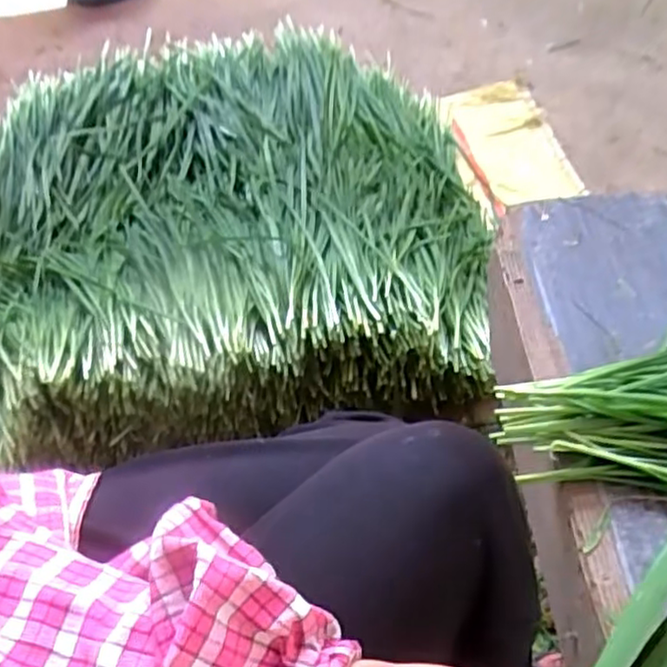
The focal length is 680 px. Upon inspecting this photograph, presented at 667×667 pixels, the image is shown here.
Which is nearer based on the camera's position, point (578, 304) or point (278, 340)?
point (578, 304)

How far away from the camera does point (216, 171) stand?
3.374 ft

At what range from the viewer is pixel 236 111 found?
1059 mm

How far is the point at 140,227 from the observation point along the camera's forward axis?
0.907 metres

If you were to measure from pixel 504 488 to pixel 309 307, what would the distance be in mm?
483

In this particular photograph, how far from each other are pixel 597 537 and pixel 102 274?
626 millimetres

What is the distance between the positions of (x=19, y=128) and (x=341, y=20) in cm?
71.8

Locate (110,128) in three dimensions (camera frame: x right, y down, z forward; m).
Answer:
(-0.334, -0.308, 1.053)

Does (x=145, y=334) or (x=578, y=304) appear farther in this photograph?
(x=145, y=334)

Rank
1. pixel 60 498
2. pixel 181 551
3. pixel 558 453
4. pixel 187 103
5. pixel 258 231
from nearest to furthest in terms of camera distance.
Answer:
pixel 181 551 → pixel 60 498 → pixel 558 453 → pixel 258 231 → pixel 187 103

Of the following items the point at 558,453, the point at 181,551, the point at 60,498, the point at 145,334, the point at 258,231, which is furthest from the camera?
the point at 258,231

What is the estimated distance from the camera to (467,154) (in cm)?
132.9

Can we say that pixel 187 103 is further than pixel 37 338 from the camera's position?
Yes

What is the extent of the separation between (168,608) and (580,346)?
0.425m

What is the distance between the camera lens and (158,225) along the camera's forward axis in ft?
2.968

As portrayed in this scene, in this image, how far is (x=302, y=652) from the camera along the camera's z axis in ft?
0.772

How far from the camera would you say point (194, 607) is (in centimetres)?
21.3

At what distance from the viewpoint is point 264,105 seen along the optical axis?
1121 millimetres

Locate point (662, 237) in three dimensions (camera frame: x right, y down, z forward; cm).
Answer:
(30.6, -8.9, 63.1)

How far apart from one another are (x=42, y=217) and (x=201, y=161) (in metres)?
0.236

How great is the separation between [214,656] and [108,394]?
0.541 metres

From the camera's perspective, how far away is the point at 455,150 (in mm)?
1328

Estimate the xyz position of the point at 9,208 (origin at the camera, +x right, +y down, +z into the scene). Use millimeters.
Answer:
(-496, -190, 1070)
